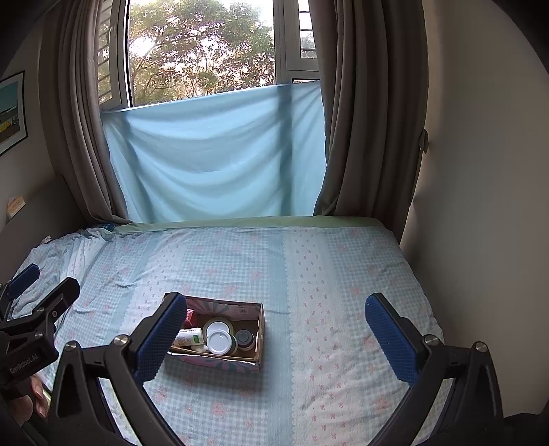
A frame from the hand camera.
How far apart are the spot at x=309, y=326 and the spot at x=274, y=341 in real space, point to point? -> The actual distance between the spot at x=309, y=326 and the spot at x=274, y=341 is close to 116mm.
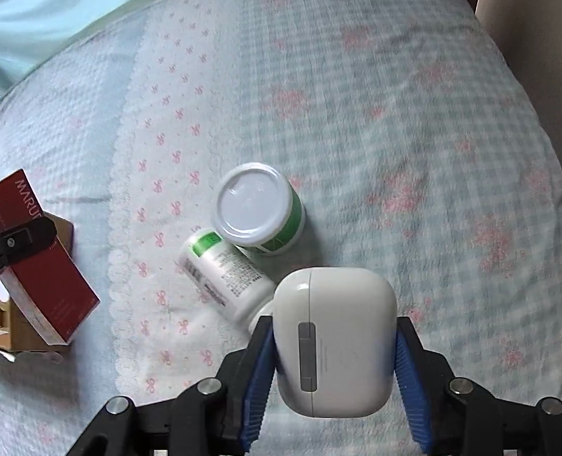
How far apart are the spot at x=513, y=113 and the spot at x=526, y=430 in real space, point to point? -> The actual distance between the spot at x=513, y=113 and the spot at x=526, y=430 is close to 346mm.
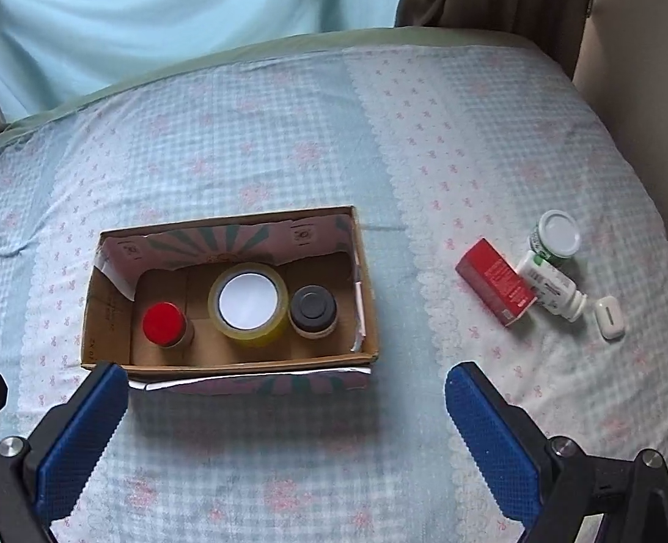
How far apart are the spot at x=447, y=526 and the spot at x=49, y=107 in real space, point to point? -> The actual distance between the spot at x=447, y=526 and the spot at x=49, y=107 is close to 1431mm.
